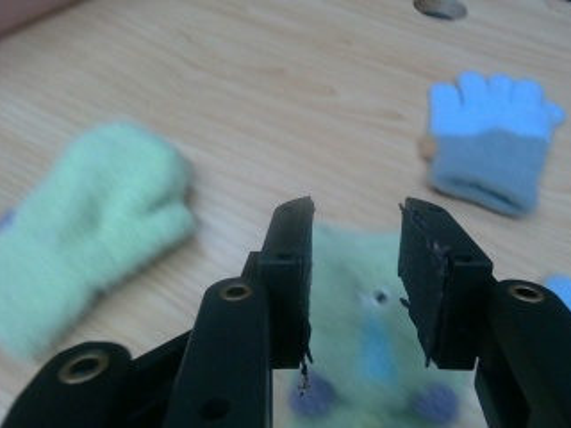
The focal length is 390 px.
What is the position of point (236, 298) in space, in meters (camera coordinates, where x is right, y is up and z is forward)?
(-0.009, -0.015, 0.071)

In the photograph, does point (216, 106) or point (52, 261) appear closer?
point (52, 261)

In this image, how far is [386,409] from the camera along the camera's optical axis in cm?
13.4

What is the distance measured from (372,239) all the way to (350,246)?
10 millimetres

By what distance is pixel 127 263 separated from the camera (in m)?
0.172

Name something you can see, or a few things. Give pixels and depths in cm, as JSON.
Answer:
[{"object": "green mitten", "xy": [361, 355], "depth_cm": 14.1}]

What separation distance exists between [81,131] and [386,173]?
0.184 m

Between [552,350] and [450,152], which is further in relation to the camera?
[450,152]

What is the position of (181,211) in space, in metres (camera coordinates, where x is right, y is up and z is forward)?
(-0.048, 0.001, 0.184)

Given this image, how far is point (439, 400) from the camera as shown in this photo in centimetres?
13.5

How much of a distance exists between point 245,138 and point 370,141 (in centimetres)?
7.7

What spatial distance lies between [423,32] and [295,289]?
0.312 m

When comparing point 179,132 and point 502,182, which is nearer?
point 502,182

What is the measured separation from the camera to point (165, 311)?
175mm

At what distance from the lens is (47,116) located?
249mm

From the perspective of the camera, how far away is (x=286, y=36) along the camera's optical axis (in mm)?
306

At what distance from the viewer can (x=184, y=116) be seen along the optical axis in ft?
0.820

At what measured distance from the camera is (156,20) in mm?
319
